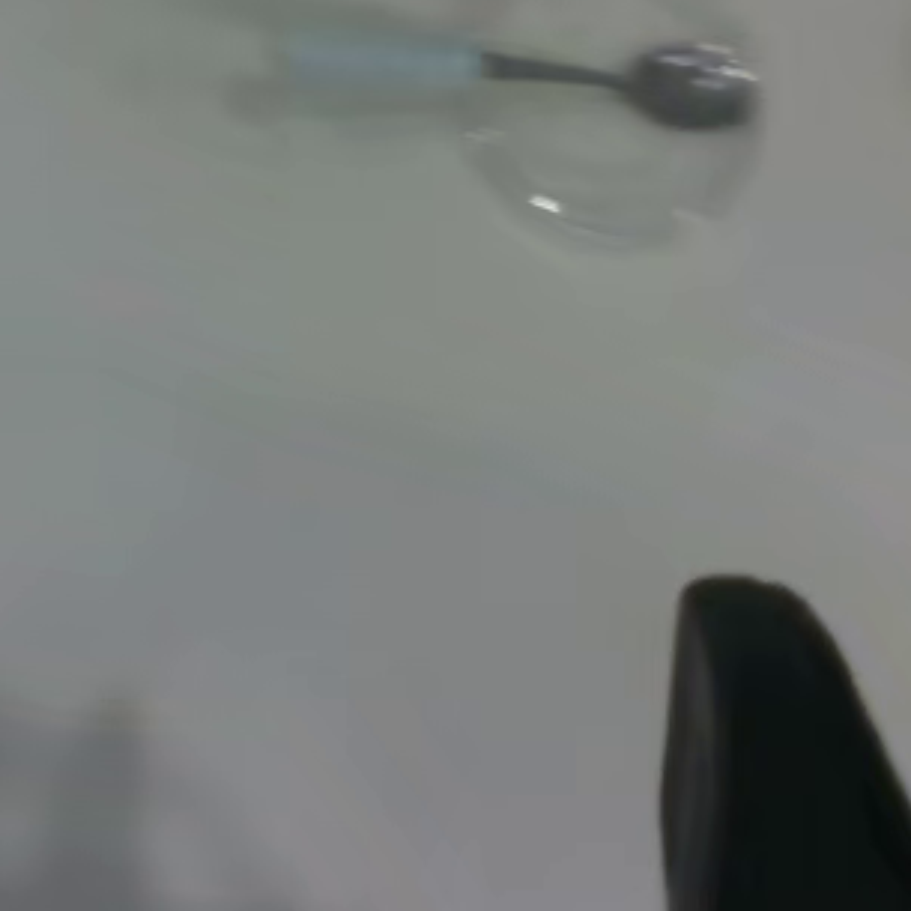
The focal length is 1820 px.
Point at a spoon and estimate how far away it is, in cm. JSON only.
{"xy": [691, 88], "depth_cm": 52.2}
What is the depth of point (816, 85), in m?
0.535
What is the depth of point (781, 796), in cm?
9.3
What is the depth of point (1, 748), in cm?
44.4
